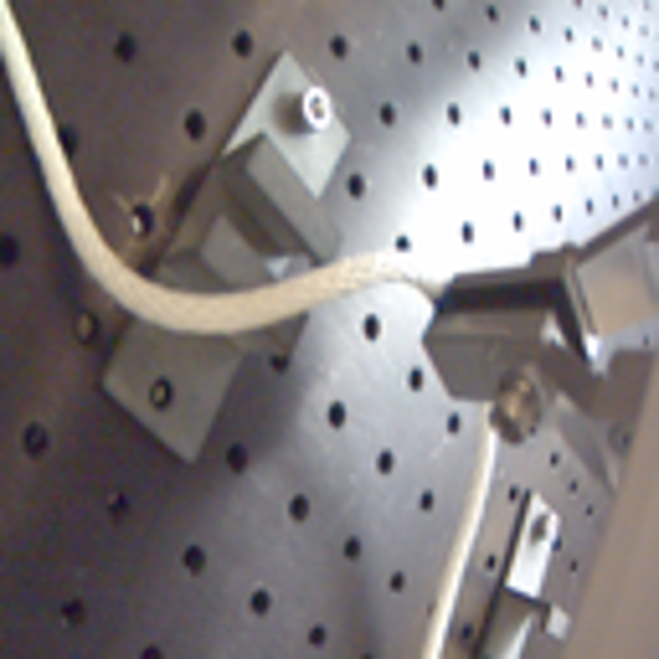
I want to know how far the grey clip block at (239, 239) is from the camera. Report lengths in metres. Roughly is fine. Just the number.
0.12

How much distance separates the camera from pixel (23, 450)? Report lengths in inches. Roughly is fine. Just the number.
4

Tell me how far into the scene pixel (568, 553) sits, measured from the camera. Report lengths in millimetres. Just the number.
255

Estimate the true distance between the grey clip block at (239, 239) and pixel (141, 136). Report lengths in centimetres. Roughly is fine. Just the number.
4

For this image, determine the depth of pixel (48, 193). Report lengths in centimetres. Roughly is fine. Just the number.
11

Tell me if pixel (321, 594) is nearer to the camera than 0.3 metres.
yes

